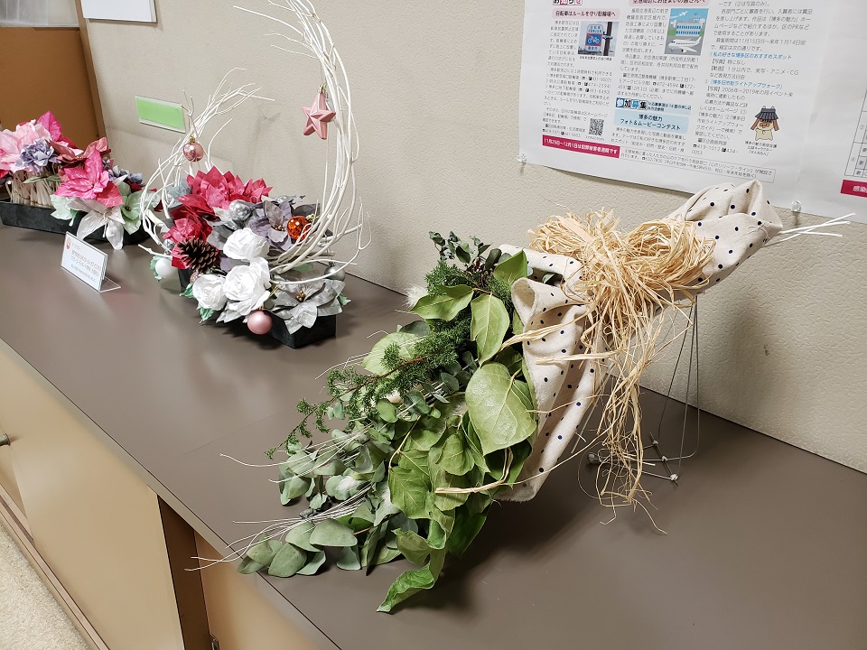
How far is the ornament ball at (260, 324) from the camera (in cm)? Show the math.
Edges: (245, 322), (272, 322)
Real span ≈ 3.2 cm
Span in the image = 272 - 245 = 27 px
Focal length ≈ 650 px
Distance from the camera = focal length × real span / span in the image = 650 × 3.2 / 27 = 77.0 cm
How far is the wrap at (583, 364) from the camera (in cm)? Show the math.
Edges: (748, 181), (516, 502)
Real span ≈ 32.8 cm
Span in the image = √((748 - 516)² + (502 - 181)²) = 396 px
Distance from the camera = focal length × real span / span in the image = 650 × 32.8 / 396 = 53.8 cm
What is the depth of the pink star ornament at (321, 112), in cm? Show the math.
Edges: (321, 90), (321, 139)
Real span ≈ 5.6 cm
Span in the image = 139 - 90 = 49 px
Distance from the camera = focal length × real span / span in the image = 650 × 5.6 / 49 = 74.3 cm
